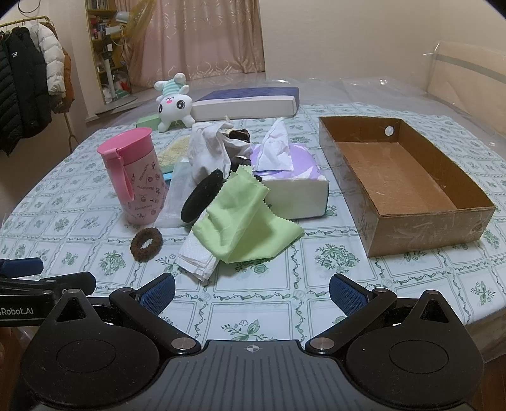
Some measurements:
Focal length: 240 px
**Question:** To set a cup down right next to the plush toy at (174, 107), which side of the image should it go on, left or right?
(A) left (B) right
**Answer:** (A) left

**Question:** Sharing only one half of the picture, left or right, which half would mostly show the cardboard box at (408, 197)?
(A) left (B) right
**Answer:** (B) right

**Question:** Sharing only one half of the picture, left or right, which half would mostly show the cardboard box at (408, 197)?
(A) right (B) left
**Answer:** (A) right

